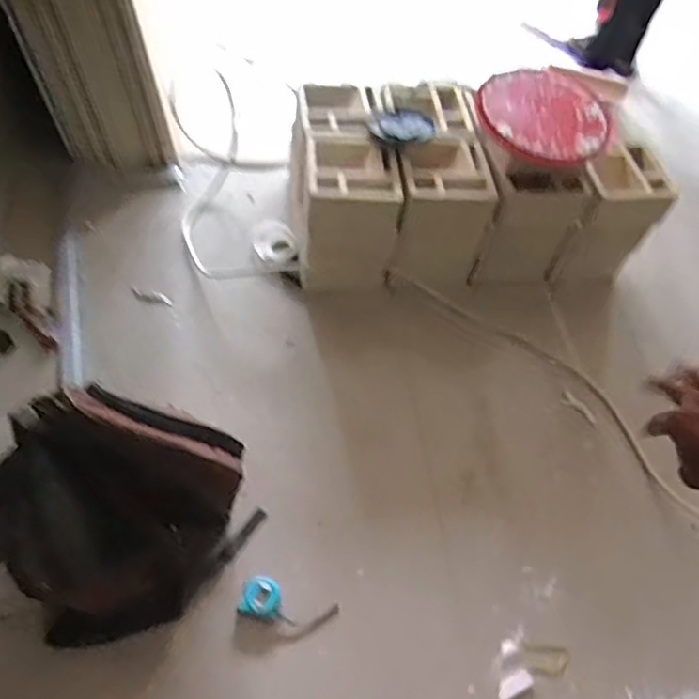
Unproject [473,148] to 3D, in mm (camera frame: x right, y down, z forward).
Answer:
(296, -476, 1542)

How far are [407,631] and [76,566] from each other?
1.932 ft

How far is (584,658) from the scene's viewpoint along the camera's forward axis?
1.201 meters

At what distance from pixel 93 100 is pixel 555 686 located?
170.5cm

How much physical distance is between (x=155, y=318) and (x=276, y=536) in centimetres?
61.2

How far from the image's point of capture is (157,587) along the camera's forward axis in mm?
1116

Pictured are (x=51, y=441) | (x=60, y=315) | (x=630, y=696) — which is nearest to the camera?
(x=51, y=441)

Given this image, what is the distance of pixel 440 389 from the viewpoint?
1.627 meters

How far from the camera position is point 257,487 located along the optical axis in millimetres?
1278

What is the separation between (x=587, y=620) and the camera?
1233 mm

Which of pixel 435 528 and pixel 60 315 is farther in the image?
pixel 60 315

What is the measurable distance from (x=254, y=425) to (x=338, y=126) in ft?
2.400

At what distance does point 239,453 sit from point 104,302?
2.276 feet

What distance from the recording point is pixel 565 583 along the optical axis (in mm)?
1260

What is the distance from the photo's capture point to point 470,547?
1288 mm

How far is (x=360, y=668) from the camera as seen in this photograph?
3.715 ft

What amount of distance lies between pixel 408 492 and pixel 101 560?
0.594 m

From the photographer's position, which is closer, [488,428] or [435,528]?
[435,528]

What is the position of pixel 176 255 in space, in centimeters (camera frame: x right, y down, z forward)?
(-43.6, -23.7, 163.3)

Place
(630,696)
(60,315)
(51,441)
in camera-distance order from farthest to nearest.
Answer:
(60,315), (630,696), (51,441)

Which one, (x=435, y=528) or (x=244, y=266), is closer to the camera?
(x=435, y=528)

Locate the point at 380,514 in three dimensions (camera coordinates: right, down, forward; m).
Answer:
(0.061, 0.330, 1.301)

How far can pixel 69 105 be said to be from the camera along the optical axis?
5.540ft
